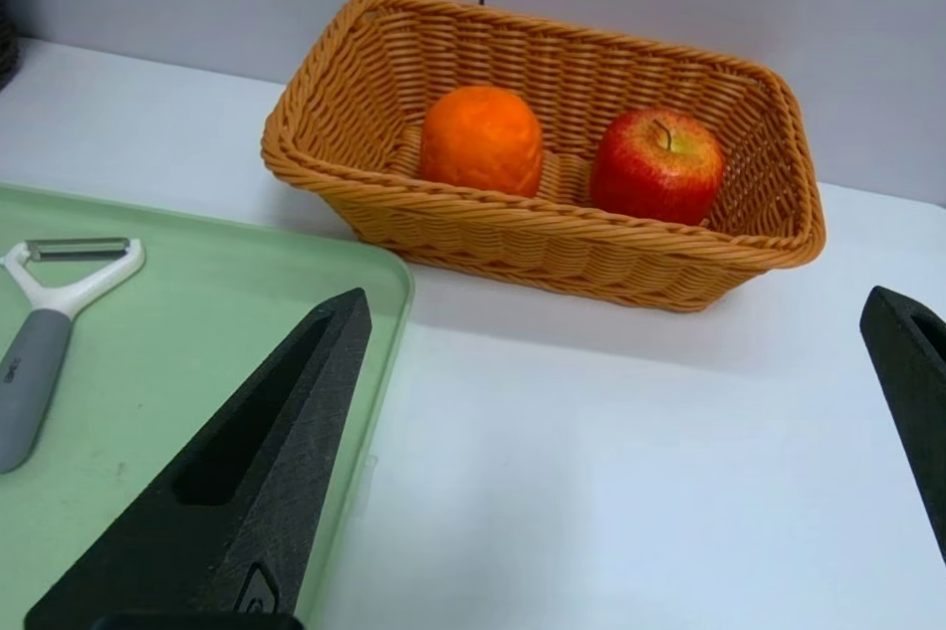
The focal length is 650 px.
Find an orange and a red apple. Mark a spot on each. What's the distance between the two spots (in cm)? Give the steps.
Orange: at (479, 136), depth: about 35.7 cm
Red apple: at (660, 161), depth: about 36.3 cm
Offset in the image plane: about 10.2 cm
Depth offset = 36.3 - 35.7 = 0.6 cm
Straight-line distance = sqrt(offset in the image plane^2 + depth offset^2) = sqrt(10.2^2 + 0.6^2) = 10.2 cm
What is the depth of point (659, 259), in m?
0.339
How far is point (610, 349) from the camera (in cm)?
37.8
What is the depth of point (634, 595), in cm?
29.3
